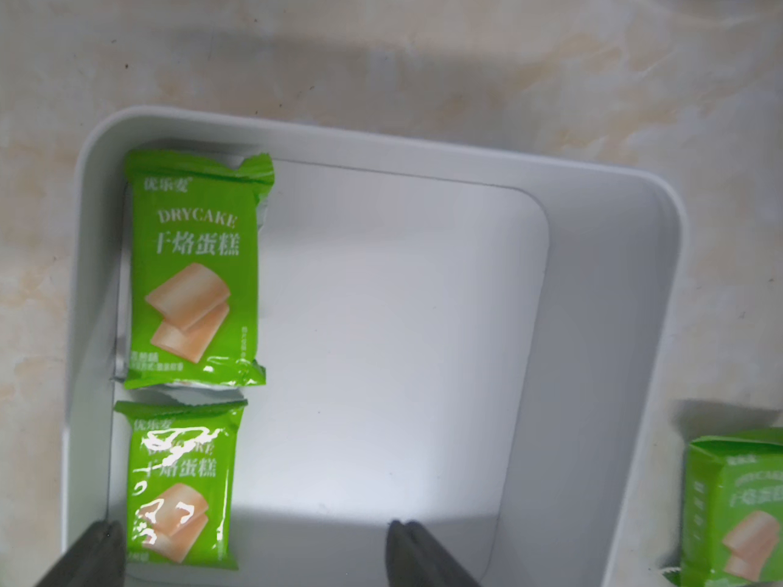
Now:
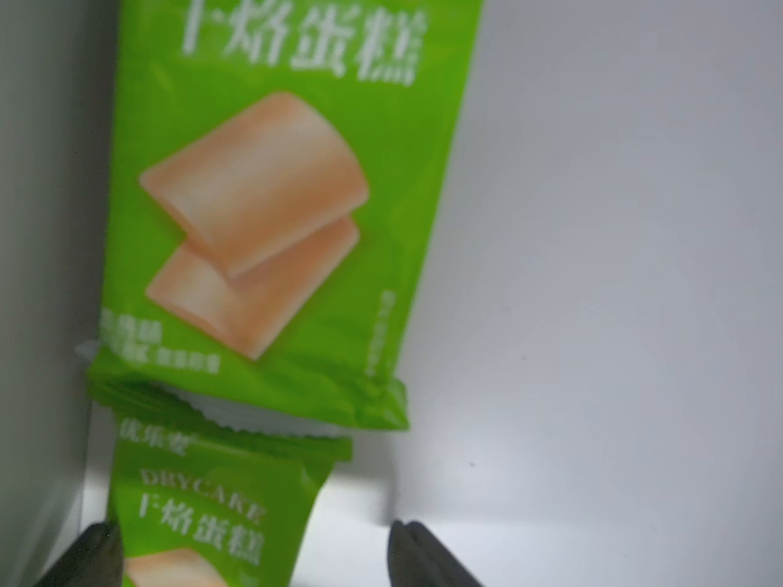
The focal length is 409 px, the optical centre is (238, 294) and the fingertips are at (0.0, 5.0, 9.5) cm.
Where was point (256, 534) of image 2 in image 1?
[211, 460]
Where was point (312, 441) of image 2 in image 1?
[230, 403]
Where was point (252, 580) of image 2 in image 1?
[213, 486]
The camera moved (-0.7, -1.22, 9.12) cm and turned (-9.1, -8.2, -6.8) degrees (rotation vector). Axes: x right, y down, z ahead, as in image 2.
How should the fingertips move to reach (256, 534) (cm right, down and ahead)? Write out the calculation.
In image 1: (211, 460)
Lens distortion: small
With the camera's turn undone = (211, 460) rotated by (9.1, 8.2, 6.8) degrees = (255, 387)
Parallax in y = 387 - 534 = -147 px
Pixels from centre = 387 - 294 = 93 px
Depth = (focal length * move down - pixels from centre * move ahead) / parallax = (409 * (-1.22) - 93 * 9.12) / (-147) = (-498.98 - 848.16) / (-147) = -1347.14 / (-147) = 9.2 cm
Right of the camera ~ 0.4 cm
Down from the camera ~ 5.1 cm
Offset = (right, down, depth) - fingertips = (0.4, 5.1, 9.2) - (0.0, 5.0, 9.5) = (0.4, 0.1, -0.3) cm
Between the fingers? yes
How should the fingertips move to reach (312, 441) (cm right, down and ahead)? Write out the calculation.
In image 1: (230, 403)
Lens distortion: small
With the camera's turn undone = (230, 403) rotated by (9.1, 8.2, 6.8) degrees = (279, 338)
Parallax in y = 338 - 441 = -103 px
Pixels from centre = 338 - 294 = 44 px
Depth = (focal length * move down - pixels from centre * move ahead) / parallax = (409 * (-1.22) - 44 * 9.12) / (-103) = (-498.98 - 401.28) / (-103) = -900.26 / (-103) = 8.7 cm
Right of the camera ~ 1.6 cm
Down from the camera ~ 2.9 cm
Offset = (right, down, depth) - fingertips = (1.6, 2.9, 8.7) - (0.0, 5.0, 9.5) = (1.6, -2.1, -0.8) cm
Between the fingers? no
